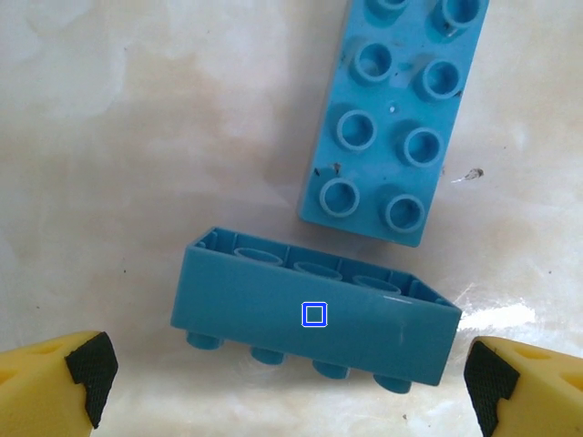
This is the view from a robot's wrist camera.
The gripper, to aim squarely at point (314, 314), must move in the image up.
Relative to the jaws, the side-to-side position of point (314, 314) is 0.6 centimeters to the right.
